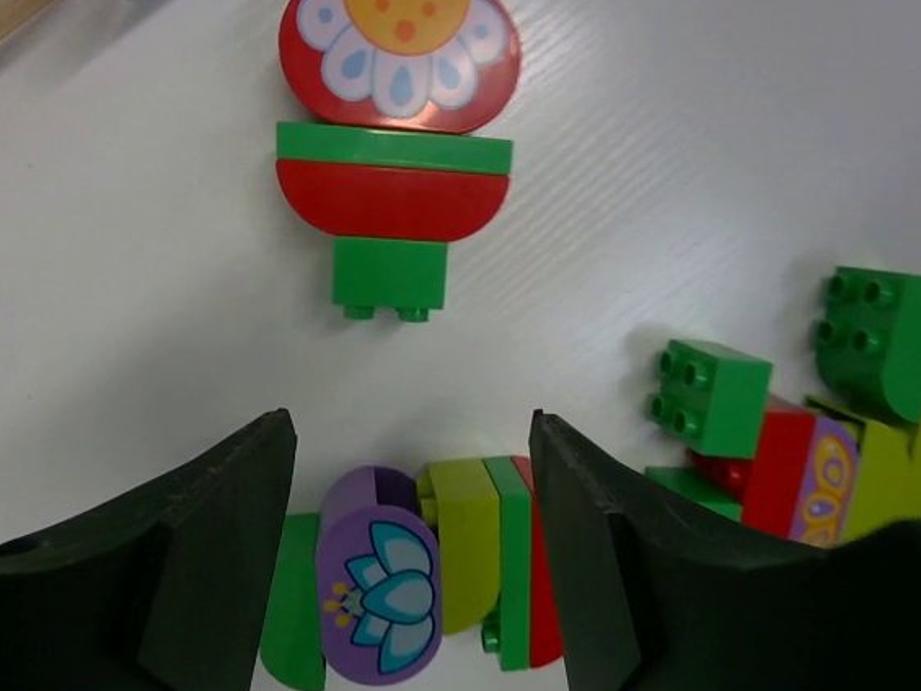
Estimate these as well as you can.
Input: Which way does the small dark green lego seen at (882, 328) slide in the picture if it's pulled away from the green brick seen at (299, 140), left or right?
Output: right
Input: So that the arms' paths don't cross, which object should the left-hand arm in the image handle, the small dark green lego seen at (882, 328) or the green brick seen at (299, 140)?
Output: the green brick
